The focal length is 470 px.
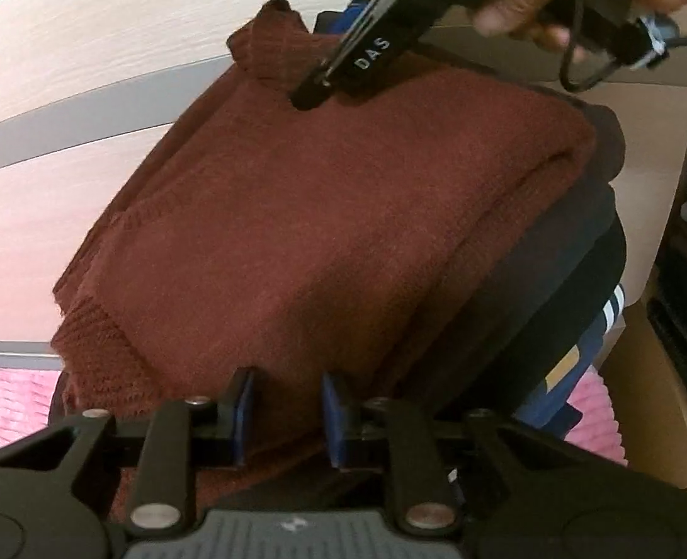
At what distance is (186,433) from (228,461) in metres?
0.02

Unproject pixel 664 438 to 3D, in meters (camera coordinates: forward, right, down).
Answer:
(0.492, 0.430, 0.205)

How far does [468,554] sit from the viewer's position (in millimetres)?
55

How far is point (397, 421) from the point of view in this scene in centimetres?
9.9

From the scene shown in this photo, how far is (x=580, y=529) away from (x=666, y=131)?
45.9 cm

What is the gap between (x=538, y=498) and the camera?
6.5cm

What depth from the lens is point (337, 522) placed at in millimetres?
62

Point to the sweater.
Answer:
(334, 220)

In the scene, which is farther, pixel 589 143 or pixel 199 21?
pixel 199 21

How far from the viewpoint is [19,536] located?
0.05 meters

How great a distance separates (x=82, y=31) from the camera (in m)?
0.32

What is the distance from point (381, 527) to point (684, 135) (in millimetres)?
492

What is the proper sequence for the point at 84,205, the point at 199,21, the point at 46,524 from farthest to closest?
the point at 84,205 → the point at 199,21 → the point at 46,524

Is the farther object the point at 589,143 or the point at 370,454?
the point at 589,143

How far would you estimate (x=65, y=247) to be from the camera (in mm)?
499

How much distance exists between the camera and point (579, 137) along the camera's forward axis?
182 millimetres

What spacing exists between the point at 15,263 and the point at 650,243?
0.80 meters

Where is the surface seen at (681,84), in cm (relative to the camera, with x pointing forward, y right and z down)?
(33.1, 32.3, -17.9)
